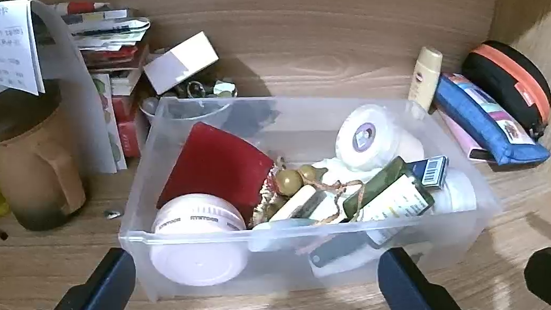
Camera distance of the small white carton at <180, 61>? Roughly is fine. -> 12 inches
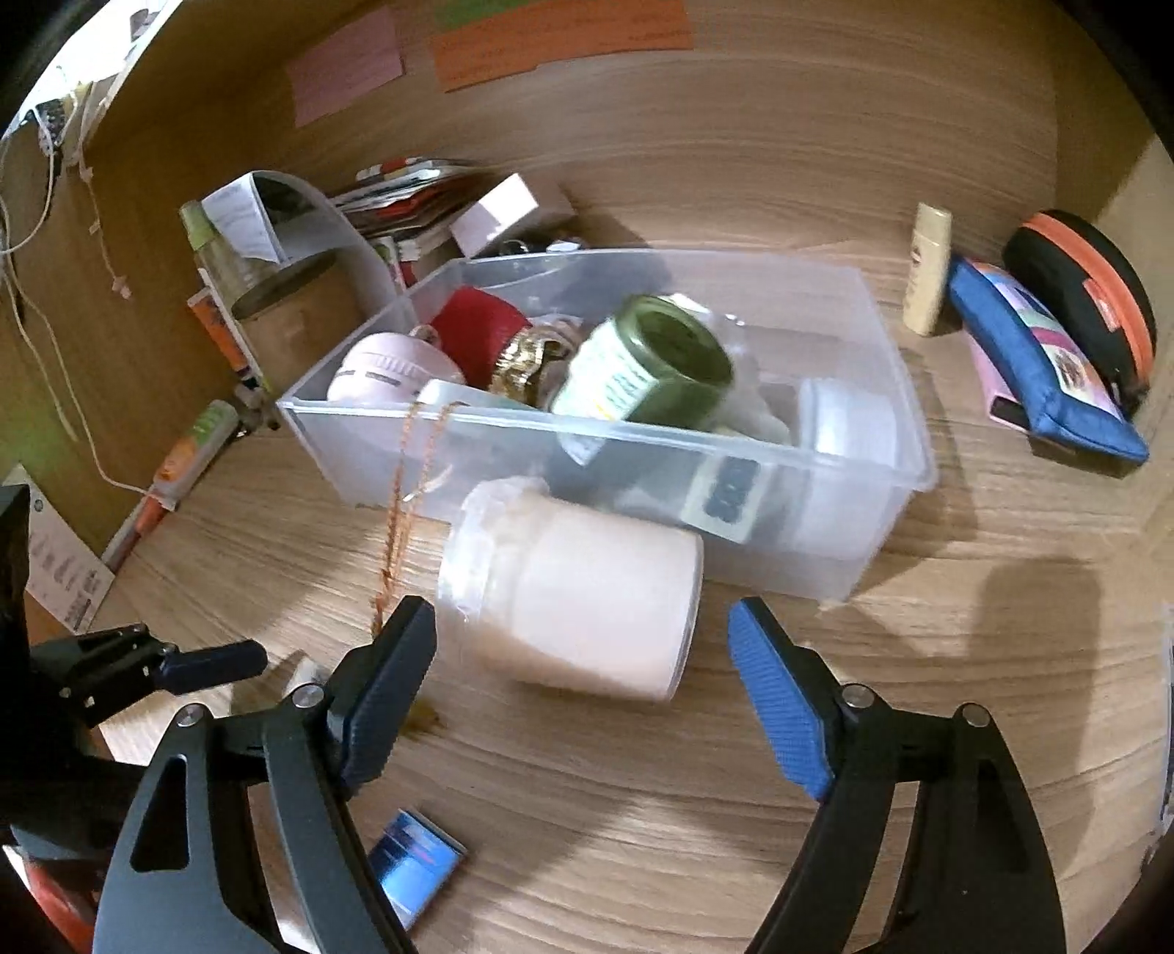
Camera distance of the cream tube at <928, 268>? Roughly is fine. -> 9 inches
